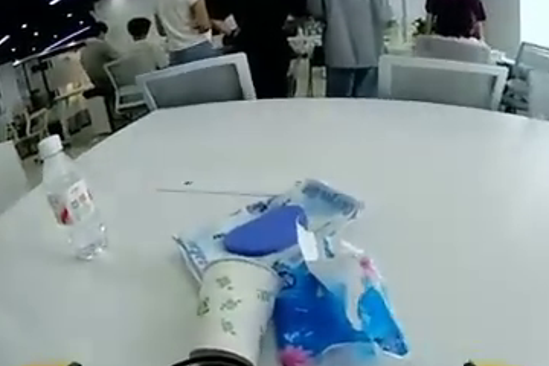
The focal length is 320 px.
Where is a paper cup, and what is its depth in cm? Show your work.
Location: (240, 287)
Opposite edges: (198, 303), (271, 314)
Size in pixels = sqrt((271 - 198)^2 + (314 - 303)^2) = 74 px
Real size: about 5.9 cm
Depth = focal length * real size / size in pixels = 320 * 5.9 / 74 = 25.5 cm
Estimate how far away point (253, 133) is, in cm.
74.2
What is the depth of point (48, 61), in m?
3.917
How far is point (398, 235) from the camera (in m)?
0.379
